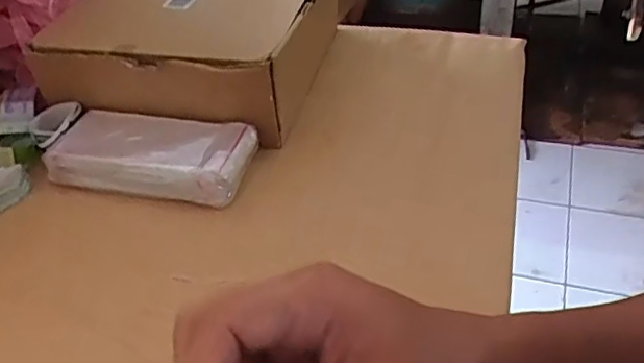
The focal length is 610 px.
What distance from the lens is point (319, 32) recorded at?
808mm

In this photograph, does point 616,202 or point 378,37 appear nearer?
point 378,37

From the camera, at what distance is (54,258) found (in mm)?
513

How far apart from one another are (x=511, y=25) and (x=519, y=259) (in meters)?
1.25

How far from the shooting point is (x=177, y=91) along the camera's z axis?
584 millimetres

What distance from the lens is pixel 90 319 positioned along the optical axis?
457 millimetres

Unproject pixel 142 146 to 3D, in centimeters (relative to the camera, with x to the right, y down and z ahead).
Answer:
(-16.8, -3.3, 56.7)

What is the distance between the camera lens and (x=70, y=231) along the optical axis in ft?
1.78

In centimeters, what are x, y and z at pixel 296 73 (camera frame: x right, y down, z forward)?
(-3.9, -16.4, 92.2)

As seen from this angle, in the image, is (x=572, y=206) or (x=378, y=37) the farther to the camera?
(x=572, y=206)

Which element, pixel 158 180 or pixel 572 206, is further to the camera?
pixel 572 206

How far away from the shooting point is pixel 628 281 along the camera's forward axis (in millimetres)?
1567

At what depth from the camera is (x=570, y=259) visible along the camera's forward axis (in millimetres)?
1625

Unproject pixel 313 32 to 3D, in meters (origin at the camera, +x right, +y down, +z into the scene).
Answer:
(-0.012, -0.199, 0.814)

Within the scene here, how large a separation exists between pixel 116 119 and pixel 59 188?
8.5cm

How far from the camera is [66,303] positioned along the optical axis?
47.4cm

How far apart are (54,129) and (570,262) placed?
1.40 metres

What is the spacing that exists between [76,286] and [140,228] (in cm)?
7.3

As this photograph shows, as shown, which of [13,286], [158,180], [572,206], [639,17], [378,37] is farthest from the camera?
[572,206]

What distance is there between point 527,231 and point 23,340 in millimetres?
1465

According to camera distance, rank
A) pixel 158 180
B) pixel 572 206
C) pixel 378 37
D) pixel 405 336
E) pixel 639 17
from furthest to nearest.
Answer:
pixel 572 206 → pixel 639 17 → pixel 378 37 → pixel 158 180 → pixel 405 336

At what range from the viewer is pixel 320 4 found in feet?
2.49

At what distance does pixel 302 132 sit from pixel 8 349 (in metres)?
0.33
